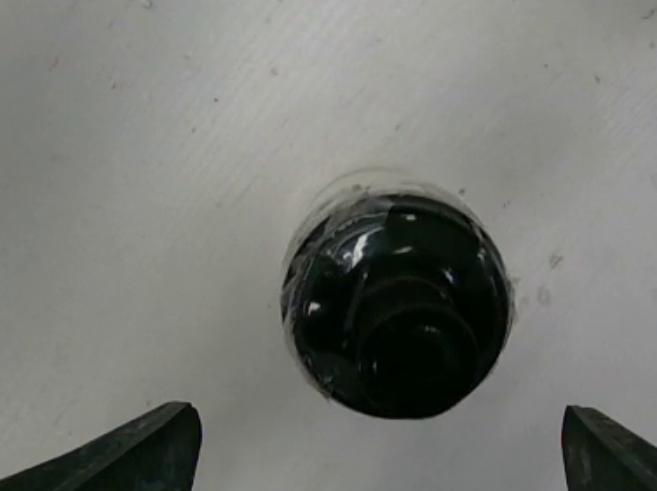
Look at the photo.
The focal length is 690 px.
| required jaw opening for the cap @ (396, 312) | 54 mm |
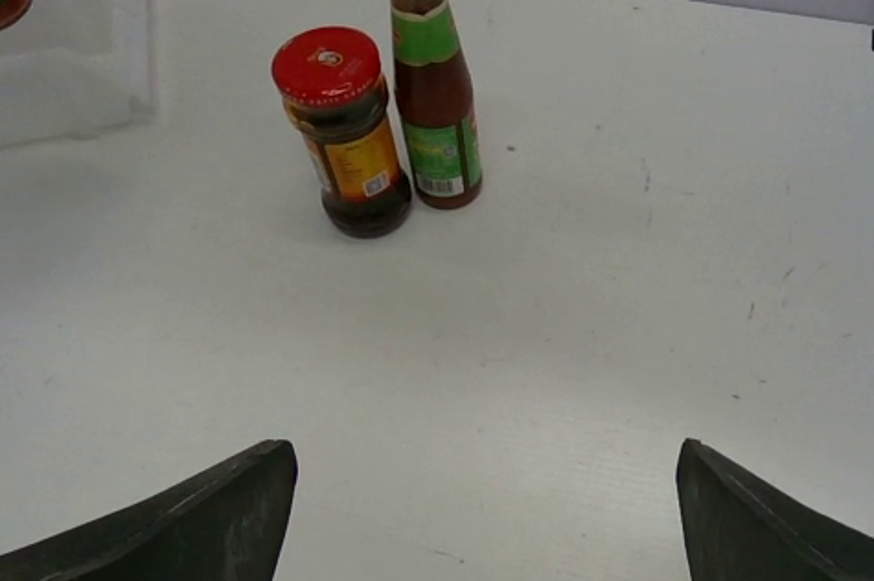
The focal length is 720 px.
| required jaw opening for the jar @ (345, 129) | 56 mm |
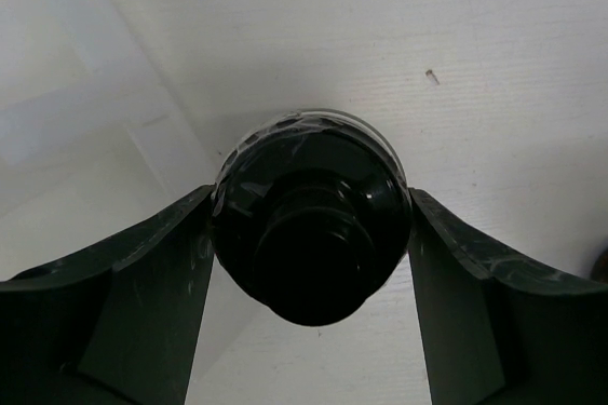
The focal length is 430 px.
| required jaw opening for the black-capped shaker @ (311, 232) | 61 mm |
